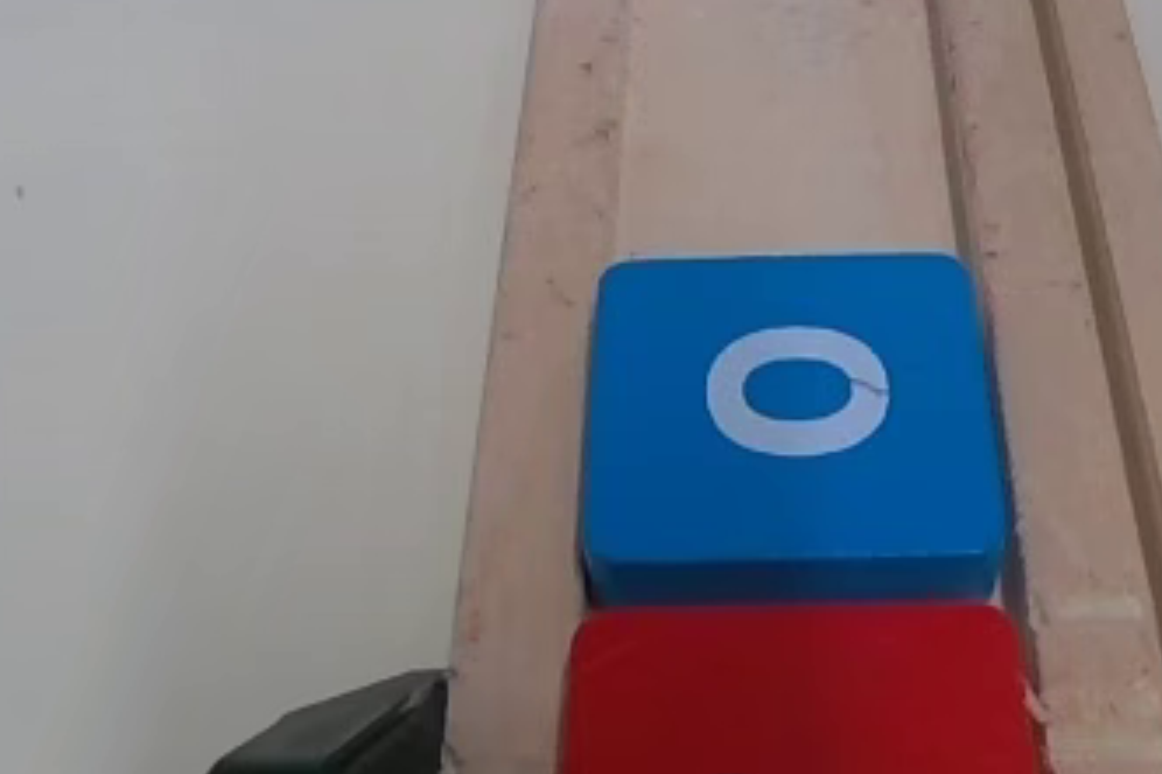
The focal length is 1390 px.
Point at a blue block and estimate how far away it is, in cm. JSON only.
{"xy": [796, 439], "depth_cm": 10.9}
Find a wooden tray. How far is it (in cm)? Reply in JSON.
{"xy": [834, 8], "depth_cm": 15.0}
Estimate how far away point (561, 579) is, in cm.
10.8
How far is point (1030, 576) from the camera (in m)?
0.108
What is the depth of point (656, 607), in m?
0.102
